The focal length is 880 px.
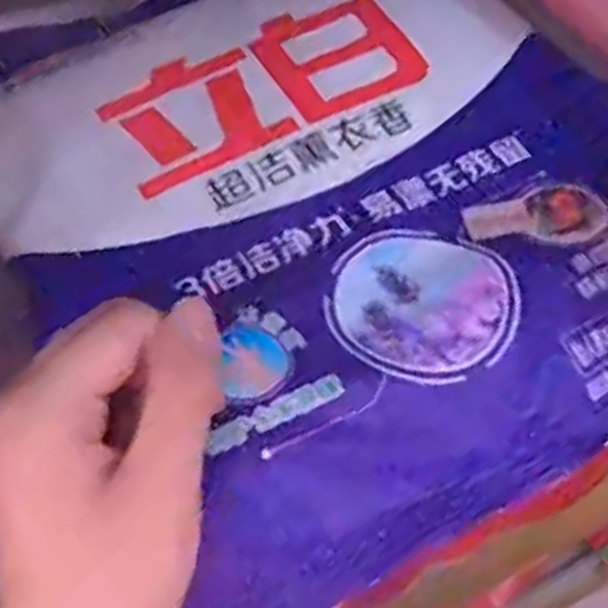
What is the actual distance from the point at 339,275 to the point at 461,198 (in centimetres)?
5.9

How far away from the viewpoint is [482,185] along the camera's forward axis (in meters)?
0.338

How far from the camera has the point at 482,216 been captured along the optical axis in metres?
0.328

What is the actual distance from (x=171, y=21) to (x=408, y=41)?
0.108 metres

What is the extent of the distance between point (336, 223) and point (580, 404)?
0.339 ft

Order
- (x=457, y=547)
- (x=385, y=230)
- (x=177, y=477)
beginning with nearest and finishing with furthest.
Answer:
(x=177, y=477), (x=457, y=547), (x=385, y=230)

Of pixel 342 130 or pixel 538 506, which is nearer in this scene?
pixel 538 506

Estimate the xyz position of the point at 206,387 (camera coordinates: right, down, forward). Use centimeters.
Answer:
(-2.7, 2.3, 25.0)

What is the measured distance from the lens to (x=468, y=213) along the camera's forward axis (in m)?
0.330

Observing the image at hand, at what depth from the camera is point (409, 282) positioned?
31.1 cm

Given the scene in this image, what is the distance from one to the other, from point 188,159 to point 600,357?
6.60 inches

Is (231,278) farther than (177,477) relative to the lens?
Yes

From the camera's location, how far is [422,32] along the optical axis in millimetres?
376

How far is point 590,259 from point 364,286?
0.077 meters

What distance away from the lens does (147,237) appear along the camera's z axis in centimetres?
32.6

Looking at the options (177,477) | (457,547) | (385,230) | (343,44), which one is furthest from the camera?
(343,44)

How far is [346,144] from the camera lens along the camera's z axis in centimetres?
34.5

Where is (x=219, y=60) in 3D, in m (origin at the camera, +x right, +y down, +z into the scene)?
(-0.036, -0.105, 0.371)

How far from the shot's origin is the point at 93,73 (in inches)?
14.83

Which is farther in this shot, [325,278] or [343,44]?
[343,44]

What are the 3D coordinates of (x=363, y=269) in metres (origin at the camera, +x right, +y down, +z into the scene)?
(0.021, -0.013, 0.315)

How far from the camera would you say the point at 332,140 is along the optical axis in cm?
34.5
